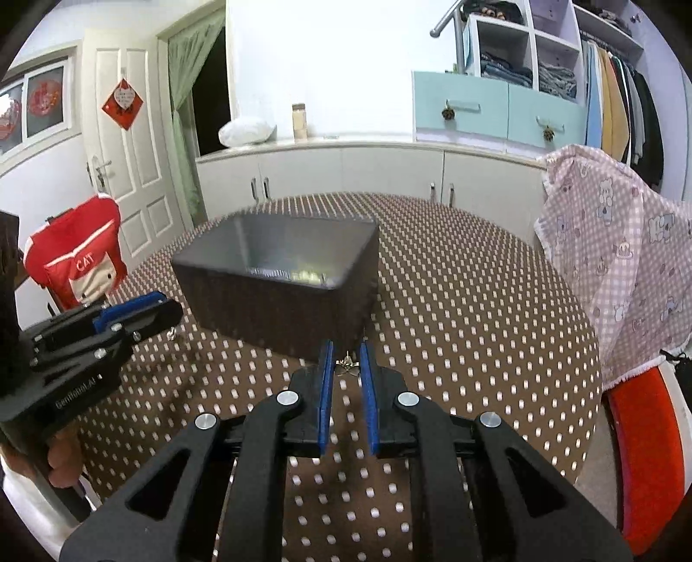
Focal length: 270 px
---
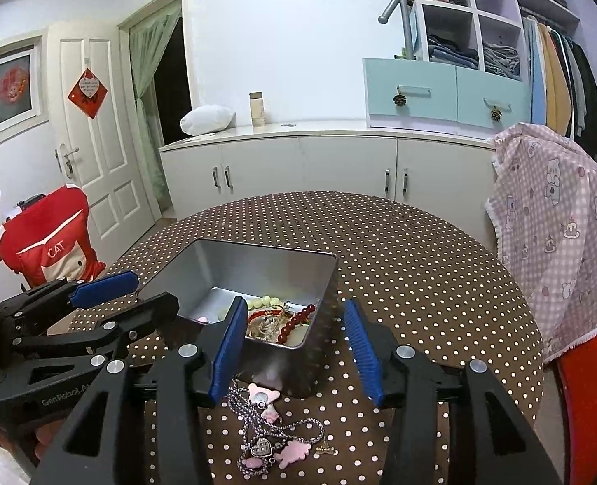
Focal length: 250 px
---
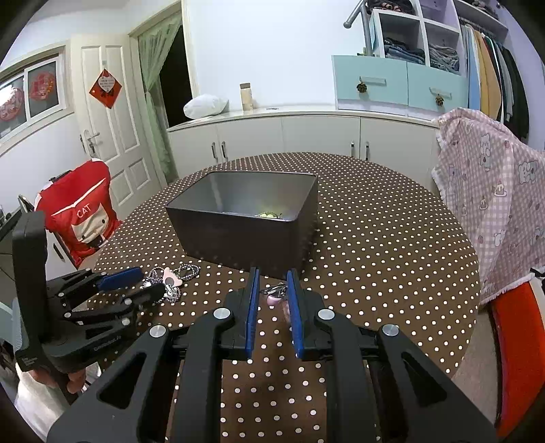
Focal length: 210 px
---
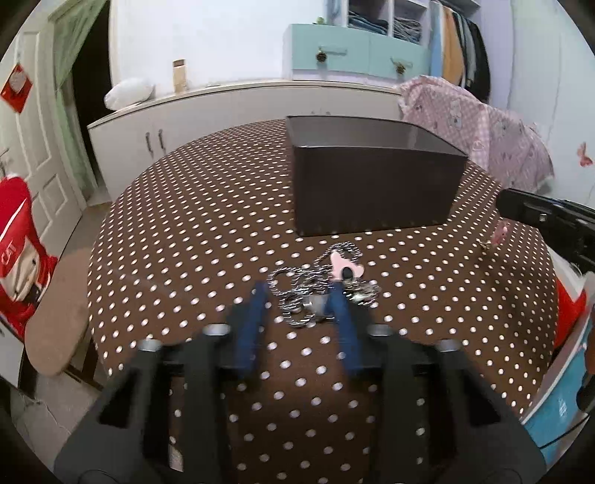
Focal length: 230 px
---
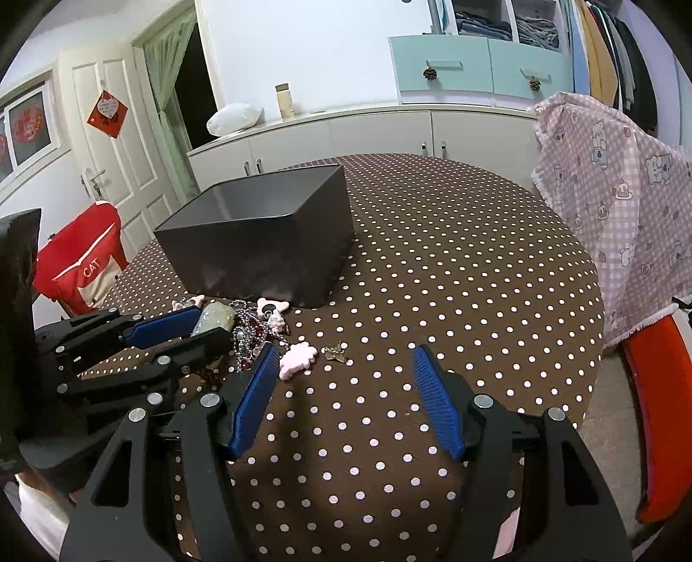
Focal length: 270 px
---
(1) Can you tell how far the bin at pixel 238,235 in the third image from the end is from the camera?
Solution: 17.7 centimeters.
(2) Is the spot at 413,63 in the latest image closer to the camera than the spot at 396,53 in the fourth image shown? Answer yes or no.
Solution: Yes.
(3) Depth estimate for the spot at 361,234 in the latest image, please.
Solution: 23.9 centimeters.
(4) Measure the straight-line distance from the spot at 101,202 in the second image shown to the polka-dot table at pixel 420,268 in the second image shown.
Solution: 204.9 centimeters.
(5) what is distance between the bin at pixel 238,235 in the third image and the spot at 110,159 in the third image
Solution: 195.5 centimeters.
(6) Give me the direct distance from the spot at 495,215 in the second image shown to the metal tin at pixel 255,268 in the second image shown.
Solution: 97.7 centimeters.
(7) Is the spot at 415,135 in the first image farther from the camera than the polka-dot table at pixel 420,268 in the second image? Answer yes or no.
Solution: Yes.
